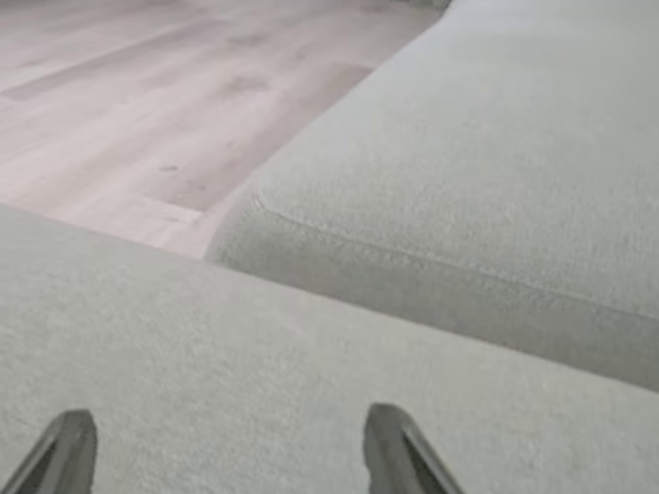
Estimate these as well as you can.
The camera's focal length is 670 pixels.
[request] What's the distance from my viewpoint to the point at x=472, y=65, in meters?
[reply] Roughly 0.764 meters.
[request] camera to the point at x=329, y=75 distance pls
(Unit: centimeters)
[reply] About 215.4 centimeters from the camera.
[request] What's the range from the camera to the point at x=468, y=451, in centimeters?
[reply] Roughly 21.6 centimeters.
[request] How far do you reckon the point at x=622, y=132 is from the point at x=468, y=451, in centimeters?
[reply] Close to 45.2 centimeters.
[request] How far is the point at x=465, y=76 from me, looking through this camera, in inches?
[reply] Roughly 28.3 inches from the viewpoint.
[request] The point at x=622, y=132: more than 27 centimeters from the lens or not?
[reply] yes
